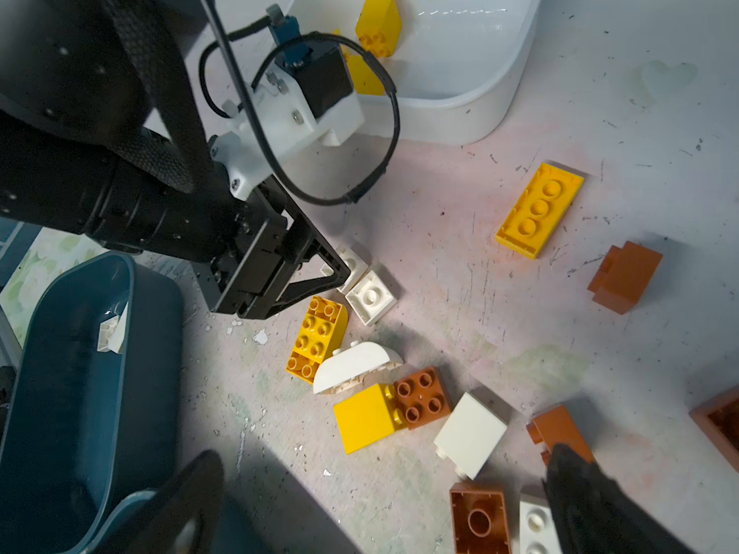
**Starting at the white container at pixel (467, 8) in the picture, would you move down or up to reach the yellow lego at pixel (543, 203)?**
down

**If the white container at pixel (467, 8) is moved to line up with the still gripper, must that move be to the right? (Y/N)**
N.

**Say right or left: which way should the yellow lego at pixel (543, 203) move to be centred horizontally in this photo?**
left

